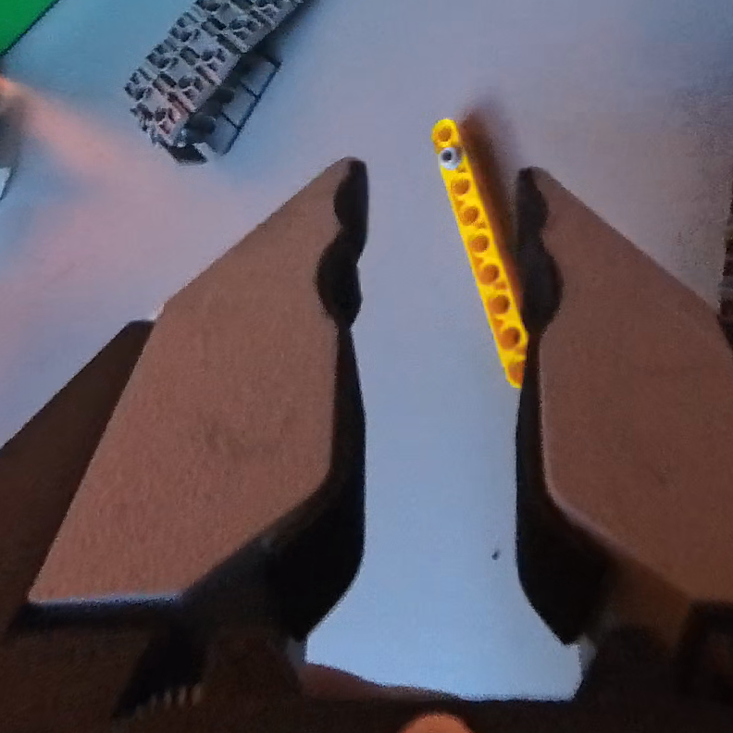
[request] Report the depth value at point (x=13, y=631).
Options: 20.1 centimeters | 11.8 centimeters | 34.1 centimeters | 6.9 centimeters
[reply] 6.9 centimeters
[request] Measure point (x=731, y=458) to point (x=698, y=183), straight line.
Options: 9.3 centimeters | 17.0 centimeters
[reply] 9.3 centimeters
[request] Which lies at the greater depth: point (x=731, y=458) or point (x=698, y=183)?
Options: point (x=731, y=458) | point (x=698, y=183)
[reply] point (x=698, y=183)
[request] please estimate depth for point (x=336, y=664)
Options: 19.7 centimeters | 11.2 centimeters
[reply] 19.7 centimeters
[request] What is the distance between point (x=336, y=664) and point (x=13, y=631), measured point to point?
Options: 7.0 centimeters | 5.0 centimeters | 13.8 centimeters | 9.8 centimeters
[reply] 13.8 centimeters
